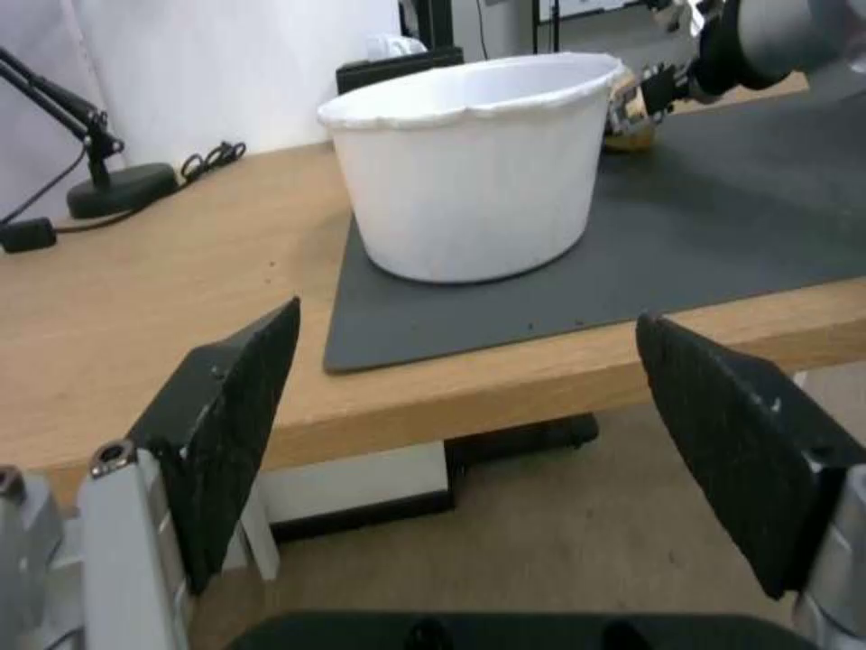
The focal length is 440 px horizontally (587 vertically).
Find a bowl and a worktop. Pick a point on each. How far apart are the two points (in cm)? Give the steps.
Bowl: at (469, 190), depth ≈ 26.6 cm
Worktop: at (136, 308), depth ≈ 36.2 cm
Gap in the image plane ≈ 27.5 cm
Depth gap = 36.2 - 26.6 = 9.6 cm
Straight-line distance = √(gap in the image plane² + depth gap²) = √(27.5² + 9.6²) = 29.1 cm
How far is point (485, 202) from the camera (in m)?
0.270
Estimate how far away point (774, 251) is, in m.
0.286
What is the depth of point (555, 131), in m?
0.259
